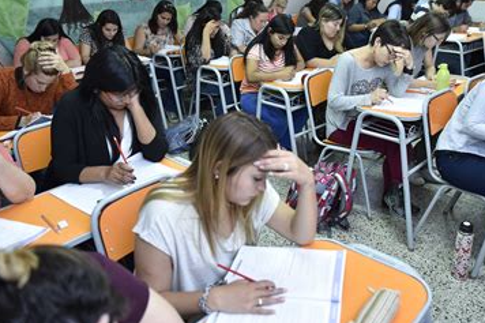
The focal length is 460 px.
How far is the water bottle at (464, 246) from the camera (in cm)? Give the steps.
Opposite edges: (466, 220), (459, 279)
Actual size across the view ≈ 26.3 cm
Size in pixels = √((466 − 459)² + (279 − 220)²) = 59 px
Depth = focal length × actual size ÷ size in pixels = 460 × 26.3 ÷ 59 = 205.1 cm
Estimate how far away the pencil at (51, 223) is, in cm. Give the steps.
Opposite edges: (40, 214), (60, 230)
Actual size across the view ≈ 7.4 cm
Size in pixels = √((60 − 40)² + (230 − 214)²) = 26 px
Depth = focal length × actual size ÷ size in pixels = 460 × 7.4 ÷ 26 = 130.9 cm
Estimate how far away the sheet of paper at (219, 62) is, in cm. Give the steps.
Opposite edges: (208, 65), (231, 60)
Actual size across the view ≈ 19.1 cm
Size in pixels = √((231 − 208)² + (65 − 60)²) = 24 px
Depth = focal length × actual size ÷ size in pixels = 460 × 19.1 ÷ 24 = 366.1 cm
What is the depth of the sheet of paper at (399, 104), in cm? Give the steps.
Opposite edges: (373, 106), (423, 109)
Actual size across the view ≈ 26.3 cm
Size in pixels = √((423 − 373)² + (109 − 106)²) = 50 px
Depth = focal length × actual size ÷ size in pixels = 460 × 26.3 ÷ 50 = 242.0 cm
